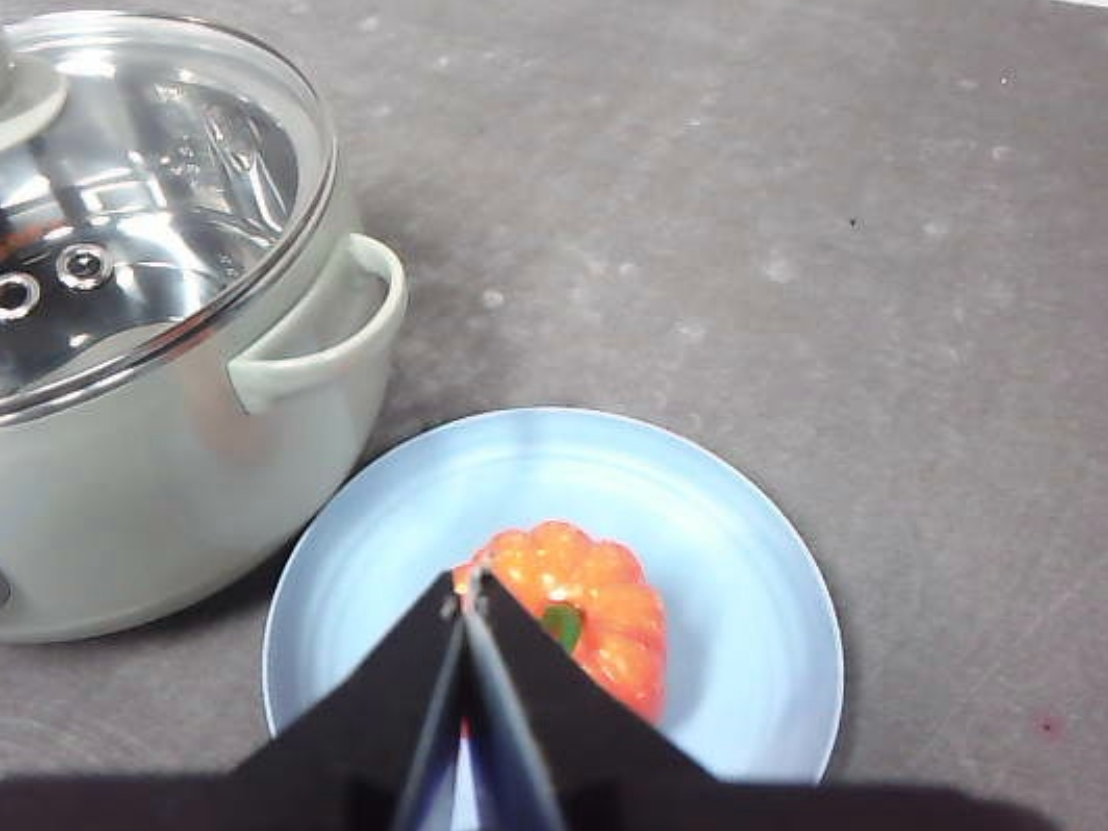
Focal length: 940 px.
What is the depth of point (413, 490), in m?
0.39
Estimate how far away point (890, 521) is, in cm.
37.7
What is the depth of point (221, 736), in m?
0.34
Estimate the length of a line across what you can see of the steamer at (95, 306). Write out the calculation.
Real size ~ 25.5 cm
Edges: (95, 11), (95, 636)
Size in the image = 636 - 11 = 625 px
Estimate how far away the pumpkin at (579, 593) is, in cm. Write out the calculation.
Real size ~ 6.7 cm
Edges: (496, 535), (665, 654)
Size in the image = sqrt((665 - 496)**2 + (654 - 535)**2) = 207 px
Distance = focal length * real size / size in the image = 940 * 6.7 / 207 = 30.4 cm
